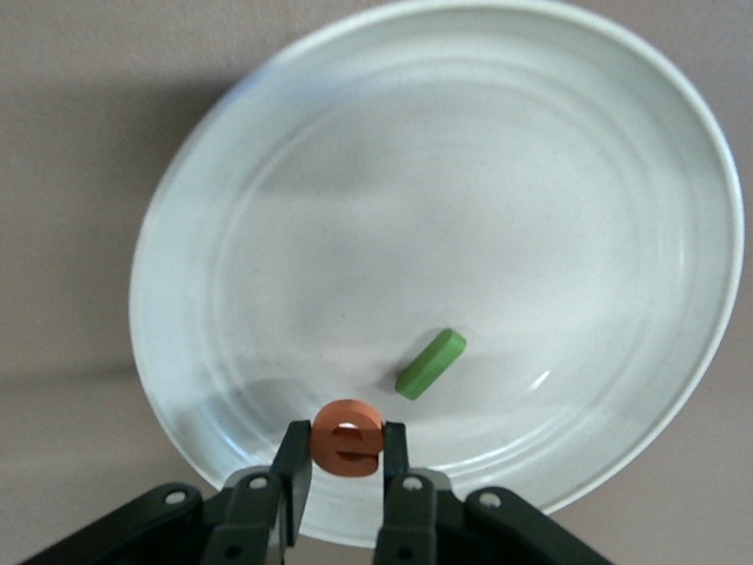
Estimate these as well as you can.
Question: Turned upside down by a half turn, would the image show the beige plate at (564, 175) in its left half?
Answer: Yes.

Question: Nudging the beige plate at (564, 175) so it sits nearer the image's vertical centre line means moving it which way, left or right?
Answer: Left.

